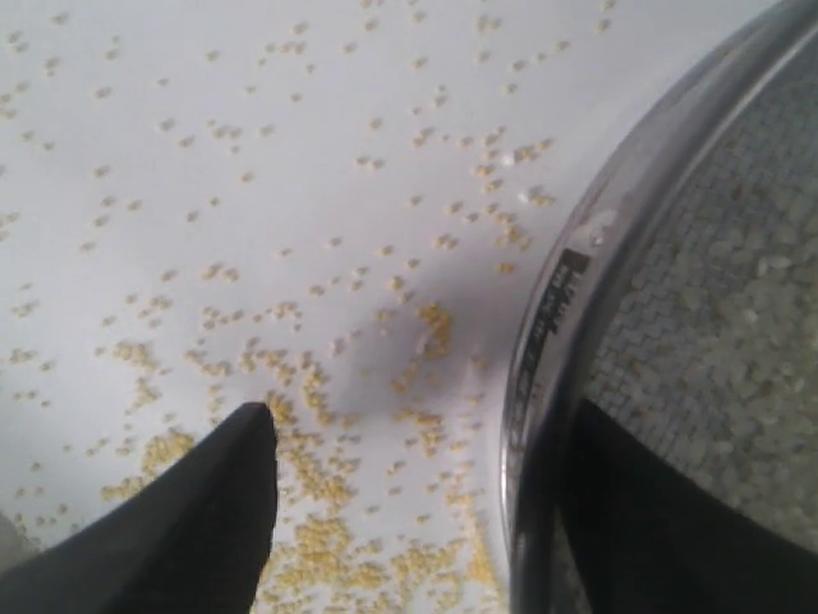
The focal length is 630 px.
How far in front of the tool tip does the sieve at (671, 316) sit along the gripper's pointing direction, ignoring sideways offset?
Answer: Approx. 0.016 m.
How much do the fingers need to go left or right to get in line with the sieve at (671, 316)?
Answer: 0.052 m to the right or so.
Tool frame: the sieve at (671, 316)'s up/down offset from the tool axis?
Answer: Offset is 0.020 m up.
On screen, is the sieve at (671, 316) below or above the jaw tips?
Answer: In the photo, the sieve at (671, 316) is above the jaw tips.
